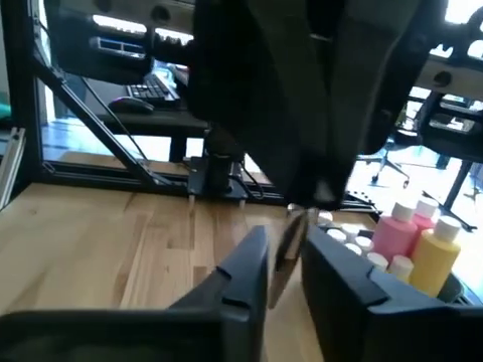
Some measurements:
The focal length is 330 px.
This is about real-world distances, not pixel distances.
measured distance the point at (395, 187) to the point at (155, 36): 358.0 cm
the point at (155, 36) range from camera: 12.5 cm
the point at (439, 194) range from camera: 331.3 cm
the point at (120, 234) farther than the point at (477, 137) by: 40.9 cm
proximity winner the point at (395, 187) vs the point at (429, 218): The point at (429, 218)
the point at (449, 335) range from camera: 3.8 cm
